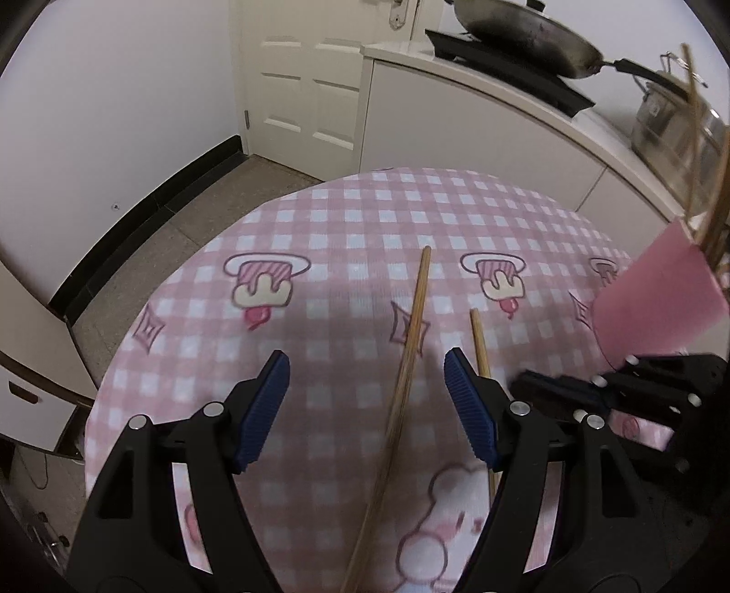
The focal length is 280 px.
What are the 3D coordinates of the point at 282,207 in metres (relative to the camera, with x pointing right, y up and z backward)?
(-0.060, 0.053, -0.191)

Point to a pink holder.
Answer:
(657, 300)

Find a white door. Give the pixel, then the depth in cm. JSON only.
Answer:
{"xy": [300, 91], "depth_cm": 95.9}

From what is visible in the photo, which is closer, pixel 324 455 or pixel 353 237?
pixel 324 455

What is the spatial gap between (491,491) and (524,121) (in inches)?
15.88

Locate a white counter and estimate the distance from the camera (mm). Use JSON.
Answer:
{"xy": [479, 114], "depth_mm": 322}

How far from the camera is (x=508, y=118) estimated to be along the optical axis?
0.998ft

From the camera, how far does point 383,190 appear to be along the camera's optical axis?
212 mm

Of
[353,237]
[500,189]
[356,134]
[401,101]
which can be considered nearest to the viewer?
[353,237]

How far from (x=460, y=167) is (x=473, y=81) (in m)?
0.142

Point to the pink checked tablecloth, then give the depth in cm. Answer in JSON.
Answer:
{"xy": [346, 214], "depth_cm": 19.3}

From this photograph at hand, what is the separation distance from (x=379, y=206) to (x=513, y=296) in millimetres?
114

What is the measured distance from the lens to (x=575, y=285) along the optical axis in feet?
0.600

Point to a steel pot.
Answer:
(661, 119)

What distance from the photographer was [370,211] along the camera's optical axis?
197 mm

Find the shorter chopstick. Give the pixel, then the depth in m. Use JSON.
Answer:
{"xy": [479, 342], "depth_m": 0.146}

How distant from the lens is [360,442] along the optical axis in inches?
4.51

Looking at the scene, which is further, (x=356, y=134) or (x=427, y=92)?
(x=356, y=134)

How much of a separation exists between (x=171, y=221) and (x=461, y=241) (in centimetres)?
135.1

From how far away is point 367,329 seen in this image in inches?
5.80

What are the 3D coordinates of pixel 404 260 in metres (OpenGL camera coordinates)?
(0.023, 0.013, -0.176)

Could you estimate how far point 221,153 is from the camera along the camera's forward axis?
1.279m

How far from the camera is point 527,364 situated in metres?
0.143
